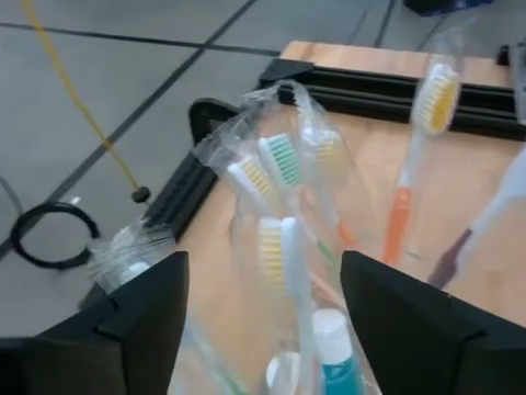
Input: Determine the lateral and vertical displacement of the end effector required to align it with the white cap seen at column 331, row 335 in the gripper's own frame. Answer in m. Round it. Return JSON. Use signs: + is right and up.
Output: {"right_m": 0.04, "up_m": -0.07}
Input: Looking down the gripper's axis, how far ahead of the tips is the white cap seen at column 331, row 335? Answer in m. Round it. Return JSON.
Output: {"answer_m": 0.05}
